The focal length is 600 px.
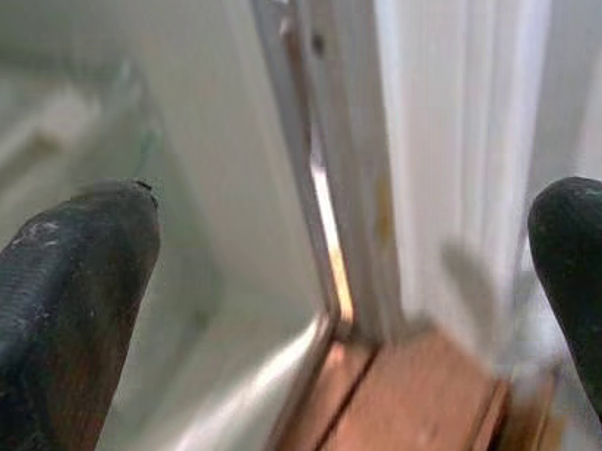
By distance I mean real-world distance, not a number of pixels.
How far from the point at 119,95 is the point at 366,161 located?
146 mm

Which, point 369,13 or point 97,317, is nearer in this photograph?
point 97,317

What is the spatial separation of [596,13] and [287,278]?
0.886 feet

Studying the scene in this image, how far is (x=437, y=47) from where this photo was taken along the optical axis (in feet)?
0.776

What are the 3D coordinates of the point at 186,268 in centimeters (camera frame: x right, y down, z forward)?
(-8.7, 3.3, 46.0)

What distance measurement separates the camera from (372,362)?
1.678 ft

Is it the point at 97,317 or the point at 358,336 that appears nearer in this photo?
the point at 97,317

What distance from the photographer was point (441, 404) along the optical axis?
48.4 cm

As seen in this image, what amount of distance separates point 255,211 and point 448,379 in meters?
0.225

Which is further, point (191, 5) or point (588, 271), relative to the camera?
point (191, 5)

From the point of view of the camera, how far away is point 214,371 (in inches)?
18.51

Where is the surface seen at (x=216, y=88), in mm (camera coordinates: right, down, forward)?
(-46, -75, 322)

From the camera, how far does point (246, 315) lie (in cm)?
49.3

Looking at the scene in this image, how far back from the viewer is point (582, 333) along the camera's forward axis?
86mm

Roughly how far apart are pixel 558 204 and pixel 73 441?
2.97 inches

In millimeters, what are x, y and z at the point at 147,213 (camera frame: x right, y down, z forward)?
(-25, -2, 98)

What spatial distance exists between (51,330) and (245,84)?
26.2 centimetres

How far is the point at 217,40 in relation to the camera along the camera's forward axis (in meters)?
0.294

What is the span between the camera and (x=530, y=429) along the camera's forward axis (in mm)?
610

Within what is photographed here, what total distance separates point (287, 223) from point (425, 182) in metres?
0.114

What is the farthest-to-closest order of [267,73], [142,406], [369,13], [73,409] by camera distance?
[142,406], [267,73], [369,13], [73,409]

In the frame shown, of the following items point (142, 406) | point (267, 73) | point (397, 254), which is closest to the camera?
point (267, 73)

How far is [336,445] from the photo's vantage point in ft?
1.563
